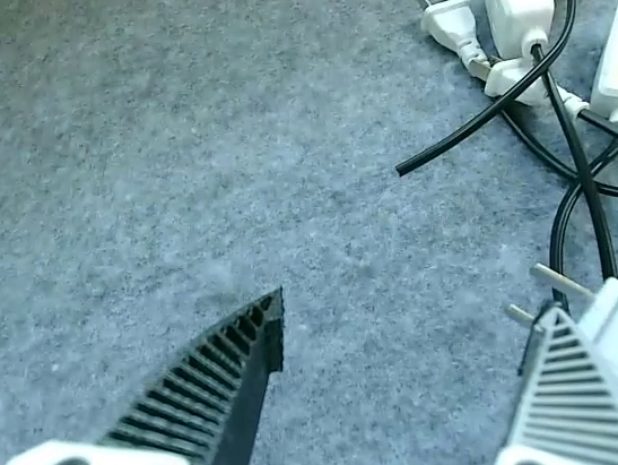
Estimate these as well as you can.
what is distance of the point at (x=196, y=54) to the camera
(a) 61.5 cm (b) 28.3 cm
(b)
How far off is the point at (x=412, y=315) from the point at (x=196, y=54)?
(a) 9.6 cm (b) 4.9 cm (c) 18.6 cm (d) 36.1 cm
(c)
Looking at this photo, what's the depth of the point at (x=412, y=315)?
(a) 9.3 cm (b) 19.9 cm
(b)
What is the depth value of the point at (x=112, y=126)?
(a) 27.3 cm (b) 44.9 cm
(a)
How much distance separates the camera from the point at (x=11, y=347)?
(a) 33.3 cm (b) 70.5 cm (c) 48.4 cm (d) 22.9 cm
(d)
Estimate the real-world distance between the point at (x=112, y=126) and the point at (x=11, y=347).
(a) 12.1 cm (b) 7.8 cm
(a)
